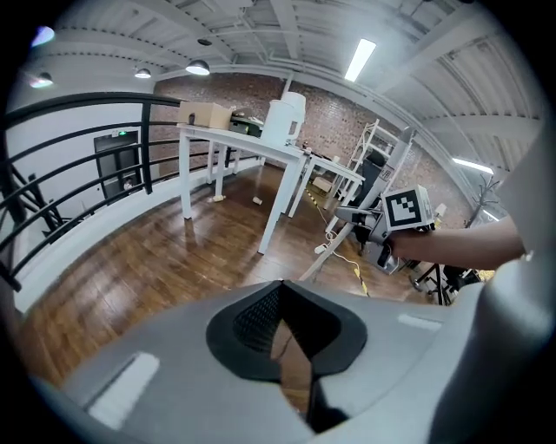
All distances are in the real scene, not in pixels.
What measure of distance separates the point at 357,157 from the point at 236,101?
353.3 centimetres

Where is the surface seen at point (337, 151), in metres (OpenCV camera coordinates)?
(1.501, -1.688, 2.931)

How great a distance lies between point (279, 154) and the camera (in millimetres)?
626

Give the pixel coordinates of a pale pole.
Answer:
[323, 257]

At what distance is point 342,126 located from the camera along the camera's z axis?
2.616 m

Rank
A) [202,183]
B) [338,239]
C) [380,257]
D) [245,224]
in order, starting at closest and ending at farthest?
[380,257] < [338,239] < [245,224] < [202,183]

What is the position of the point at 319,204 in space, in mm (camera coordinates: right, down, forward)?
(739, -249, 2275)

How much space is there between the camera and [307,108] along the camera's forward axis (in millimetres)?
2609

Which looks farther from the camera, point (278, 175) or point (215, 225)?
point (278, 175)

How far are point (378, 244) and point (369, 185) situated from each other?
158.4 cm

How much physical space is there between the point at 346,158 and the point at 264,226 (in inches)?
117.28

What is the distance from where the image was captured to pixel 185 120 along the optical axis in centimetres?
55.9

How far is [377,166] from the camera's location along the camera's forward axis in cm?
148.3

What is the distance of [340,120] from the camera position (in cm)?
255.7

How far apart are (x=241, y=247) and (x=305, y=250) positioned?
1.882 feet

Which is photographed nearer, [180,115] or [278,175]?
[180,115]

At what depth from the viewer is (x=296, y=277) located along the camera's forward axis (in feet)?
2.994

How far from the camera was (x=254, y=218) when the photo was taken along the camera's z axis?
133.6cm
